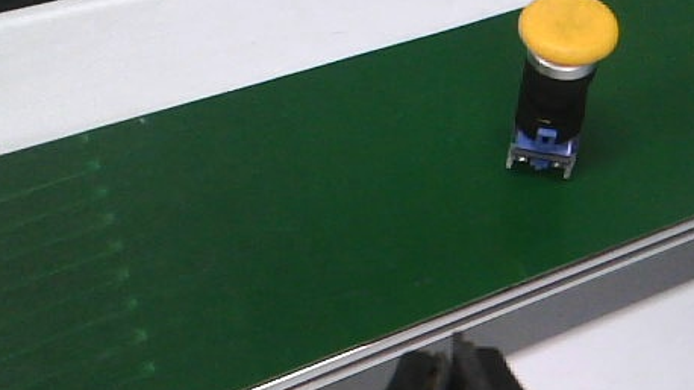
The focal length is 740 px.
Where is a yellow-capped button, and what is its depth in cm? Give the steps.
Position in the image: (568, 28)
Edge pixels: (518, 29), (618, 29)
Apparent size = 618 - 518 = 100 px
Actual size ≈ 3.6 cm
Depth = focal length * actual size / apparent size = 740 * 3.6 / 100 = 26.6 cm
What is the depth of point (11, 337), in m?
0.283
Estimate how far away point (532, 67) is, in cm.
28.0
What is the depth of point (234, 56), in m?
0.463
